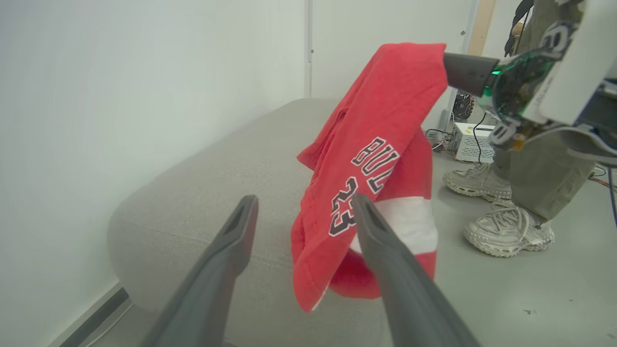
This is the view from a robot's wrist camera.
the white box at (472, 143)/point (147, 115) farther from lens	white box at (472, 143)
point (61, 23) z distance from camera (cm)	40
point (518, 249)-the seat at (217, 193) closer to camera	seat at (217, 193)
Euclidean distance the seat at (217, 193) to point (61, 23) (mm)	435
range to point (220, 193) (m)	0.44
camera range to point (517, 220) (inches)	28
